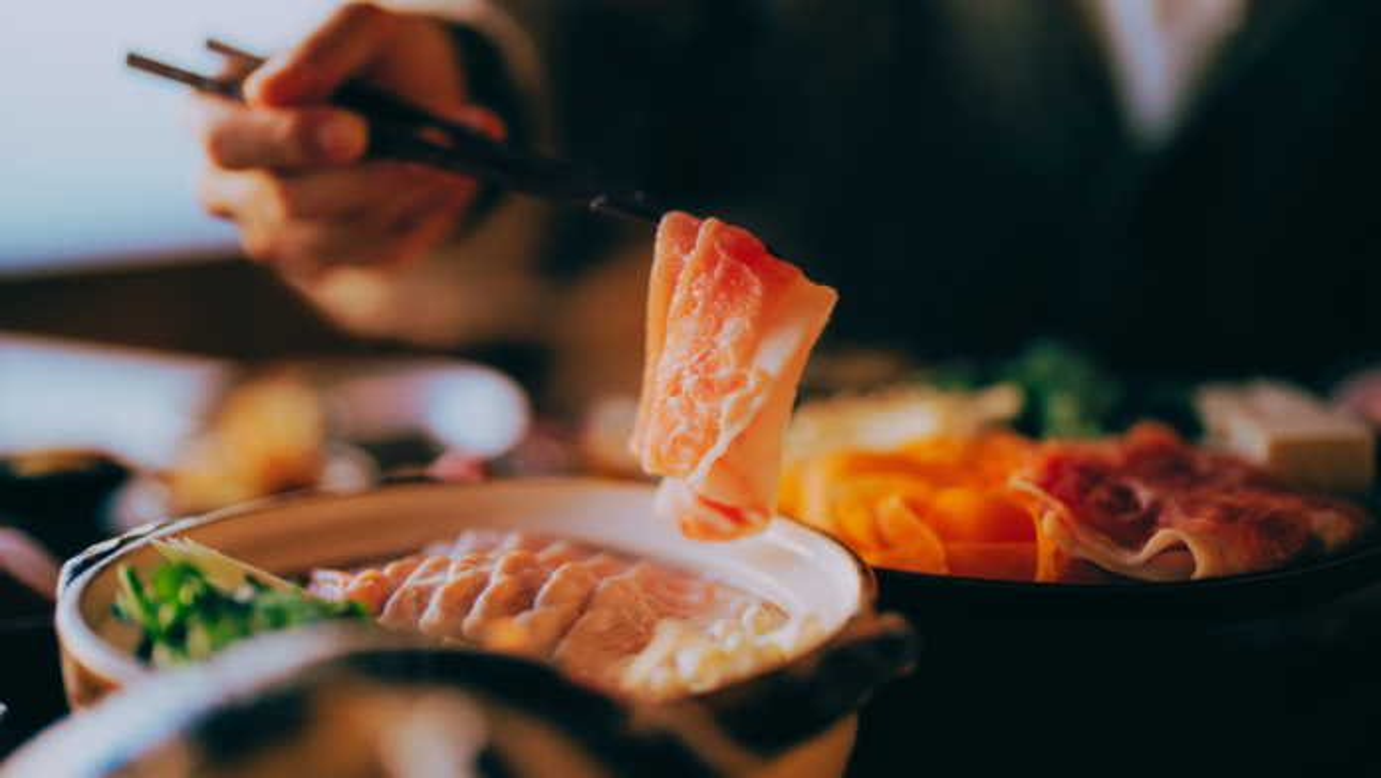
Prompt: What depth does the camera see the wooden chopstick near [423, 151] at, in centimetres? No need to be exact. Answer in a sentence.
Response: From where the picture was taken, the wooden chopstick near [423, 151] is about 33 cm away.

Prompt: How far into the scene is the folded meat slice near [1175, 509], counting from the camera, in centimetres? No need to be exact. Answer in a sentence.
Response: The estimated depth of the folded meat slice near [1175, 509] from the camera is 28 cm.

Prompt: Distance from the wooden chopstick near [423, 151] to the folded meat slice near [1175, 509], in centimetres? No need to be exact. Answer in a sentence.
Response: The distance of the folded meat slice near [1175, 509] from the wooden chopstick near [423, 151] is about 30 cm.

